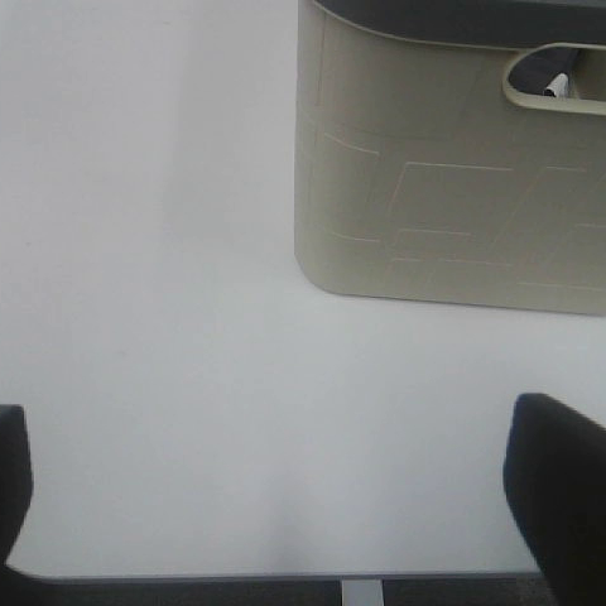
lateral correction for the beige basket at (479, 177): right
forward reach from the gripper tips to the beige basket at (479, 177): 7 in
